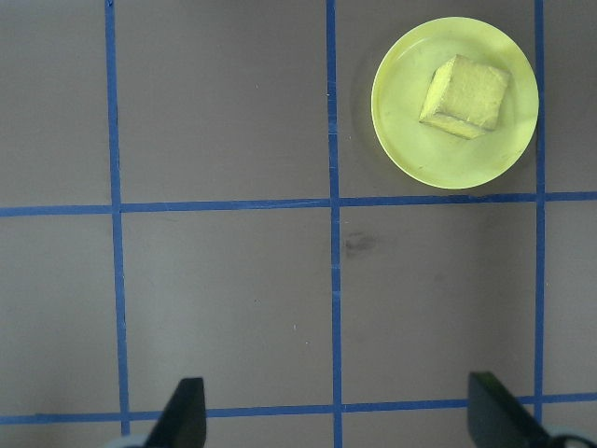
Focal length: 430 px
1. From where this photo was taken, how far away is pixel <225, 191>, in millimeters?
481 mm
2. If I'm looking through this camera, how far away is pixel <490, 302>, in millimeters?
499 mm
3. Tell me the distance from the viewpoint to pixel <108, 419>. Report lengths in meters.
0.492 m
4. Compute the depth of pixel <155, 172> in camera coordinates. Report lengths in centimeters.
47.7 cm
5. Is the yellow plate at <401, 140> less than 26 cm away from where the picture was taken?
no
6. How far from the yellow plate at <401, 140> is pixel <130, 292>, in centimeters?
34.8 cm
